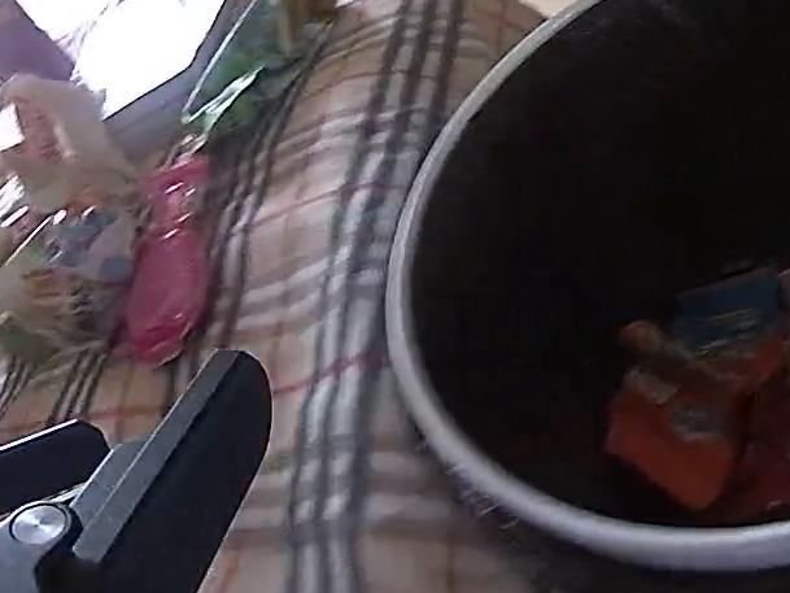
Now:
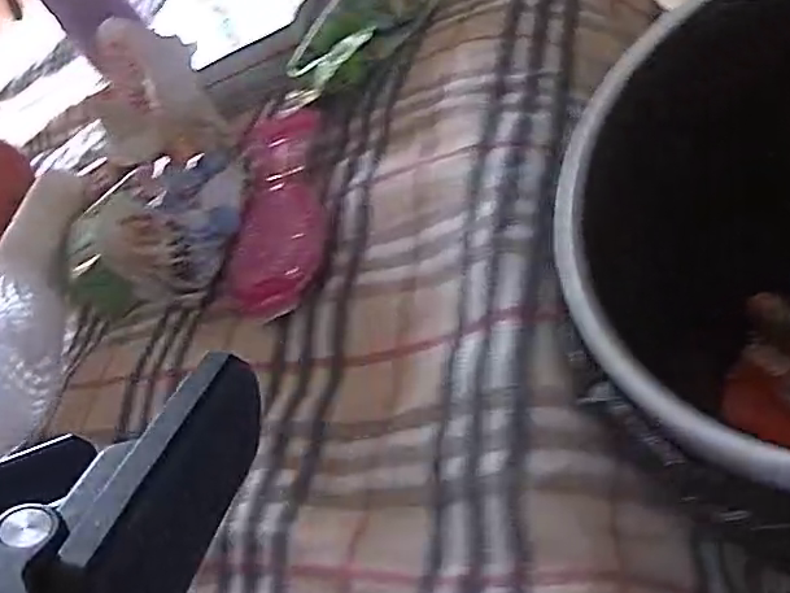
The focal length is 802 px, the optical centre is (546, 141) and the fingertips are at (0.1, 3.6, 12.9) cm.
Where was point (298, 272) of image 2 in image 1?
[182, 319]
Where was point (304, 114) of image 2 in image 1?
[196, 159]
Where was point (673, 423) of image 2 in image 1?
[472, 478]
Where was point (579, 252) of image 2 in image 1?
[405, 300]
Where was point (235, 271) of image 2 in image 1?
[130, 319]
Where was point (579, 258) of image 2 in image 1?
[405, 307]
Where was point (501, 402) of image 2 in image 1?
[344, 448]
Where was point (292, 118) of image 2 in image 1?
[186, 163]
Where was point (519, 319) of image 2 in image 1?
[364, 366]
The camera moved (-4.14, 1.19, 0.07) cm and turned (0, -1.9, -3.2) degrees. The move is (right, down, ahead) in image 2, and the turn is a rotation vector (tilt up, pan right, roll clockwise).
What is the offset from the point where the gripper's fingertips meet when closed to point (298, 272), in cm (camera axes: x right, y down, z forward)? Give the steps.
Same point in image 1: (182, 319)
Lens distortion: too large to triangulate
Depth by eye ≈ 27.9 cm
Right of the camera ≈ -9.0 cm
Down from the camera ≈ 4.8 cm
Offset = (right, down, depth) − fingertips = (-9.0, 4.8, 27.9) − (0.1, 3.6, 12.9) = (-9.1, 1.2, 15.0) cm
Between the fingers? no
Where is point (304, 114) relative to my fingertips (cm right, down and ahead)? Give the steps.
Same point in image 1: (196, 159)
Lens distortion: too large to triangulate
Depth by eye ≈ 34.8 cm
Right of the camera ≈ -10.9 cm
Down from the camera ≈ -1.2 cm
Offset = (right, down, depth) − fingertips = (-10.9, -1.2, 34.8) − (0.1, 3.6, 12.9) = (-11.0, -4.8, 21.9) cm
Between the fingers? no
